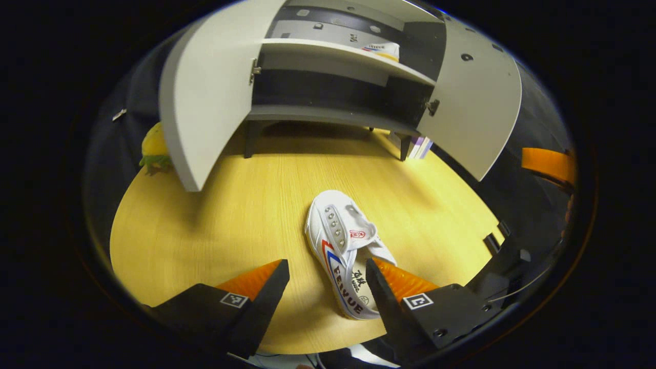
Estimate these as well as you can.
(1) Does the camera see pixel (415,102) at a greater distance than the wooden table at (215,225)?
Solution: yes
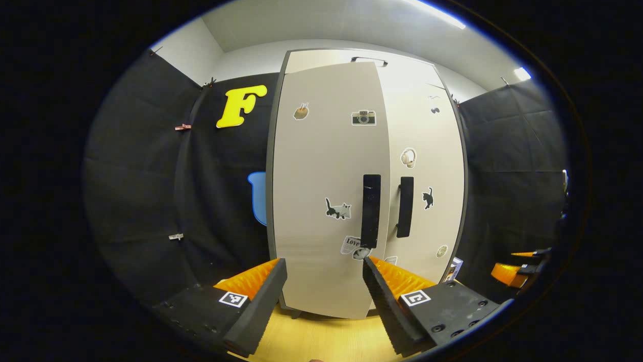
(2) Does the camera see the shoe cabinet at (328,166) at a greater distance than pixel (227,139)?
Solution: no
